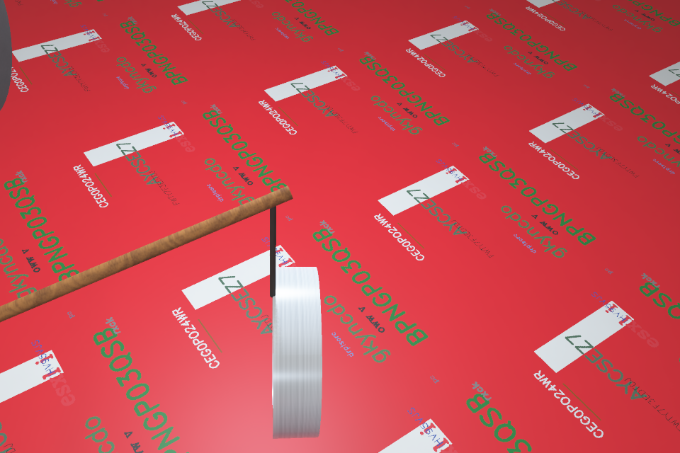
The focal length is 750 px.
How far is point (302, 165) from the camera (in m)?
0.864
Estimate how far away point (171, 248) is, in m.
0.324
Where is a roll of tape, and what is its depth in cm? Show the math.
Pixel: (297, 353)
Endpoints: (297, 267), (297, 437)
Size in the image = 437 - 267 = 170 px
Physical size: about 8.8 cm
Distance = focal length * physical size / size in the image = 750 * 8.8 / 170 = 38.8 cm
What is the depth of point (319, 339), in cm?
36.7
